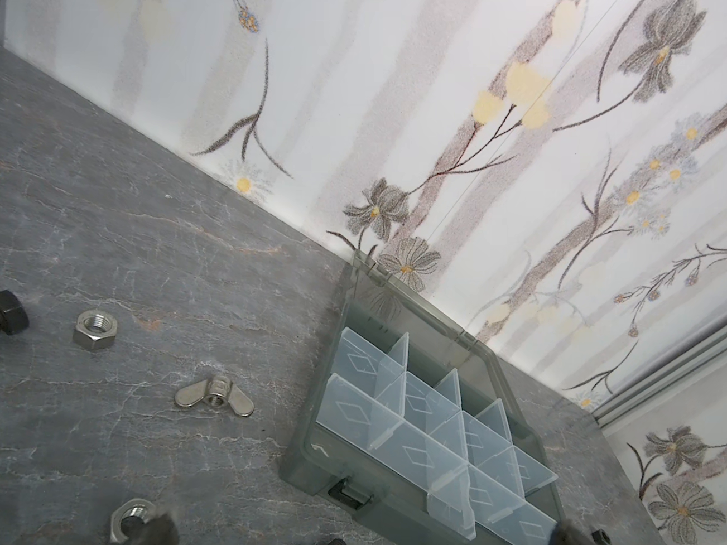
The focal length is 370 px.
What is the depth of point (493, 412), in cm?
44.8
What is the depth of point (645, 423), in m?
0.799
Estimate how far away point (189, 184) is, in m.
0.458
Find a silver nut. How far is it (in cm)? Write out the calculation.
Pixel: (96, 326)
Endpoints: (89, 350), (102, 311)
Size in the image = √((102 - 89)² + (350 - 311)²) = 41 px
Actual size ≈ 2.7 cm
Distance from the camera = focal length × actual size / size in the image = 370 × 2.7 / 41 = 24.4 cm
